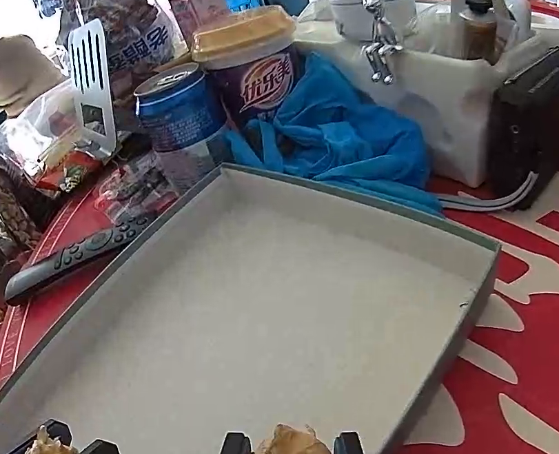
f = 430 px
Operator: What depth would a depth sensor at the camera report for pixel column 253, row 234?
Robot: 30.0 centimeters
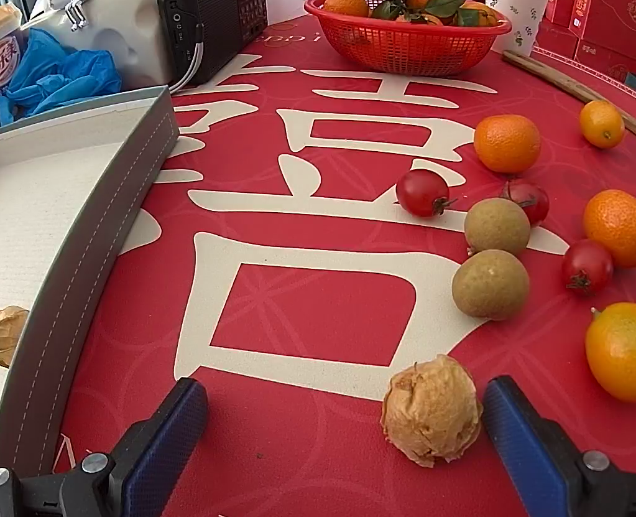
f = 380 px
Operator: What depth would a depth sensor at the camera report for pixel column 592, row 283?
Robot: 12.1 centimeters
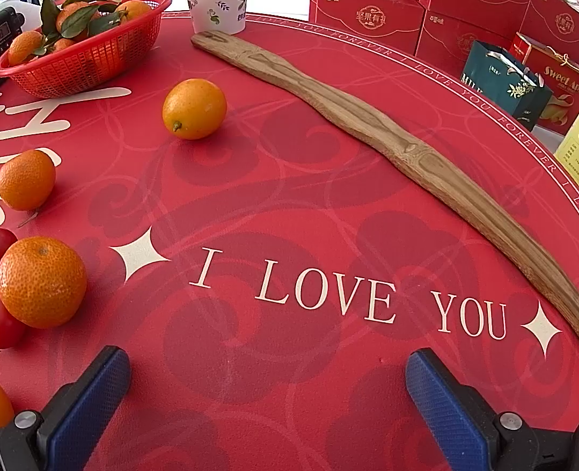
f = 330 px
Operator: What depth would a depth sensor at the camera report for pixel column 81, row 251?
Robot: 13.2 centimeters
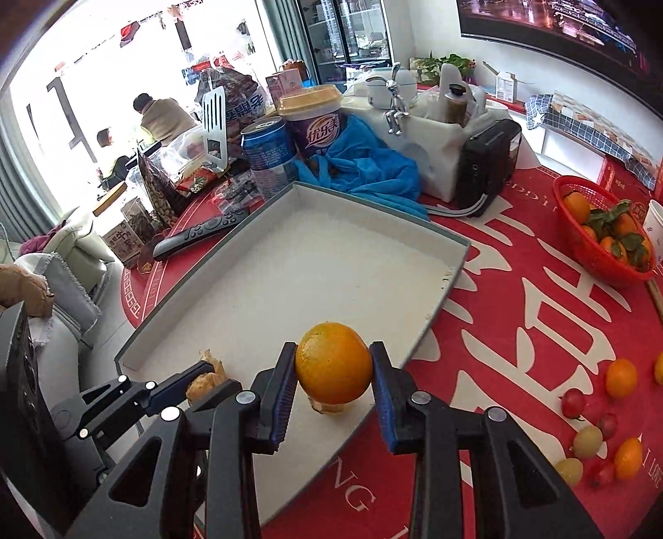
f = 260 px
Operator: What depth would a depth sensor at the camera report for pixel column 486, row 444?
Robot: 5.7 centimeters
